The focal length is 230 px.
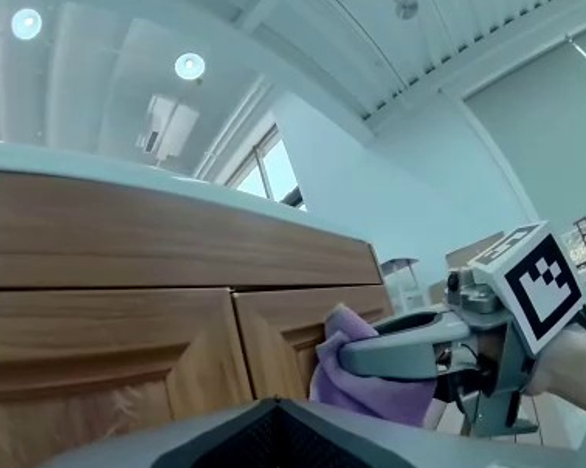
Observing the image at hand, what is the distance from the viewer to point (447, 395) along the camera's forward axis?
0.16 m

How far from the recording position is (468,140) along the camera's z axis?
88.17 inches

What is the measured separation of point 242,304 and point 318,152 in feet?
12.28

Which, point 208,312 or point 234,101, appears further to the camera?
point 234,101

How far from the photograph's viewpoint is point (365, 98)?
8.880 ft

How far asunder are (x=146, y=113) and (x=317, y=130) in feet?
12.36

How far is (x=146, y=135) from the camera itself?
183.22 inches

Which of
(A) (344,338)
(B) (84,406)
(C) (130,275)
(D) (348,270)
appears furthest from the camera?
(D) (348,270)

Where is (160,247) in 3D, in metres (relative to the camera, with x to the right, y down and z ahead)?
(-0.088, 0.006, 0.143)

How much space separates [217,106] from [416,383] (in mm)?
5990

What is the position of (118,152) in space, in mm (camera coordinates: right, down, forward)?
(-4494, -2356, 5318)

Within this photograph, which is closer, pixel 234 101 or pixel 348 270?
pixel 348 270

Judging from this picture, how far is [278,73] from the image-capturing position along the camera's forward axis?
1.91 meters

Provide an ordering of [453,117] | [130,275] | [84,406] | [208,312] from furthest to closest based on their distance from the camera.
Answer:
[453,117] > [208,312] > [130,275] > [84,406]

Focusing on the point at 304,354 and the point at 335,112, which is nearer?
the point at 304,354

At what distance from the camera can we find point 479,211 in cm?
208.7

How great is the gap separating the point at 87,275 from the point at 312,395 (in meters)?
0.18

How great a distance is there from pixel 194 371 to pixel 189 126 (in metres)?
6.02

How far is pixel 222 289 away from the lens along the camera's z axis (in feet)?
0.53

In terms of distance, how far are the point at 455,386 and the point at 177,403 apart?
0.706ft

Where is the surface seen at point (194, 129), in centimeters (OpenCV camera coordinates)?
(-228.6, -258.3, 531.6)

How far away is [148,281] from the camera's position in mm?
126

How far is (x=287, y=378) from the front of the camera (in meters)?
0.16
